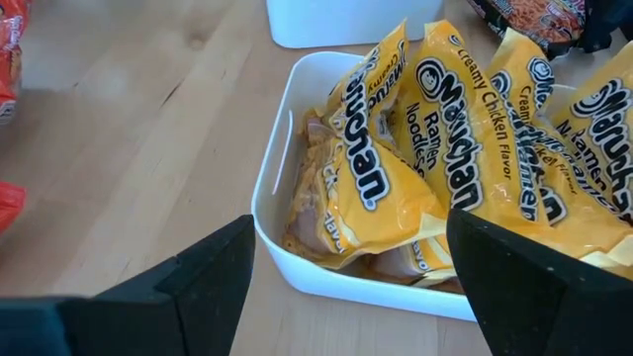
Gripper vs the black Maruchan noodle packet at column 564, row 24 in the camera picture: move up or move down to point straight at it?
up

How far do I shift left or right to line up with the black Maruchan noodle packet at column 564, row 24?
right by 10.0 in

Report the distance the black Maruchan noodle packet at column 564, row 24 lies ahead of the fingertips along the gripper's heading.
approx. 10.9 in

